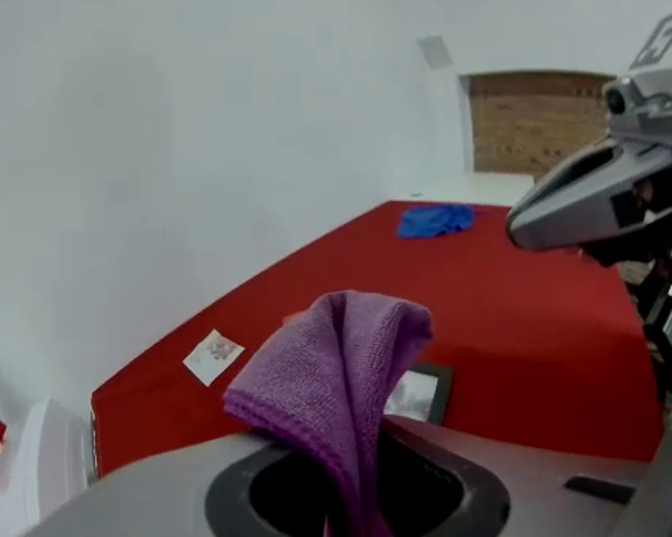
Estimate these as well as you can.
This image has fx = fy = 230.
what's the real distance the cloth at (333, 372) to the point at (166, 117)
60 centimeters
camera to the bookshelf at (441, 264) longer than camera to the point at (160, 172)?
bookshelf not found
